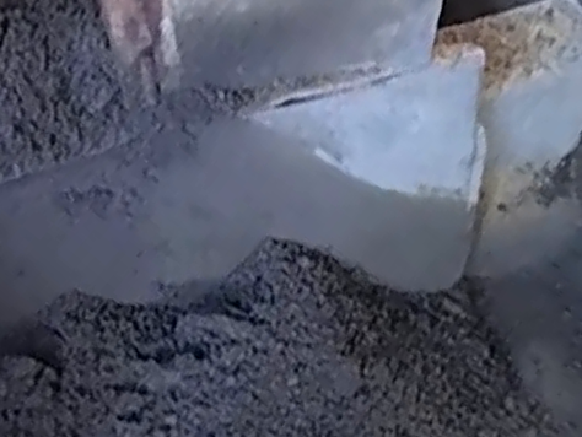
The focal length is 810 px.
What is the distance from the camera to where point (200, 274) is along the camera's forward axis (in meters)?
1.275

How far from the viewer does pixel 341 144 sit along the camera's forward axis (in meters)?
1.222

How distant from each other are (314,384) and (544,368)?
1.699 feet

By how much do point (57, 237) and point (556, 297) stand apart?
0.941 m

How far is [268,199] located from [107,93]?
0.317 m

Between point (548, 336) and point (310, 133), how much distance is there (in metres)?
0.671

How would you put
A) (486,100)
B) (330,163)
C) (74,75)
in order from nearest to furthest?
(74,75), (330,163), (486,100)

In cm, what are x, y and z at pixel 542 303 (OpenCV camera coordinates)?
(48.4, 16.4, 154.7)

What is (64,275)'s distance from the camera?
1172mm

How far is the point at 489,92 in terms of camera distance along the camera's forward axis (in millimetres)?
1359

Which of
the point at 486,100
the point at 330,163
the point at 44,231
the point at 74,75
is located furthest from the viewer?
the point at 486,100

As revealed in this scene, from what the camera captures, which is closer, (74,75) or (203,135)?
(74,75)

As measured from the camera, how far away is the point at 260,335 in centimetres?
121.9

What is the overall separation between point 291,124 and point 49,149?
0.339 m

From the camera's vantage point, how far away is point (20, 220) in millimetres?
1089

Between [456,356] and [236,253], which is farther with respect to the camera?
[456,356]

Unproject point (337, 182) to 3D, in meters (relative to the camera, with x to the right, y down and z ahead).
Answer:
(0.072, -0.057, 1.262)

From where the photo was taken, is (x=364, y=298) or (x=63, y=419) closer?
(x=63, y=419)

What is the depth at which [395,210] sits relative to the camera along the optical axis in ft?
4.369

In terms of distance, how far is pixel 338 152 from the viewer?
1.231 m

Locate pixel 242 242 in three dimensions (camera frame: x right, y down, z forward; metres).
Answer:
(-0.076, 0.038, 1.272)

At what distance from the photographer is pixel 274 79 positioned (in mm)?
1116

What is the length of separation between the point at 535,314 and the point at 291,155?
0.642 metres
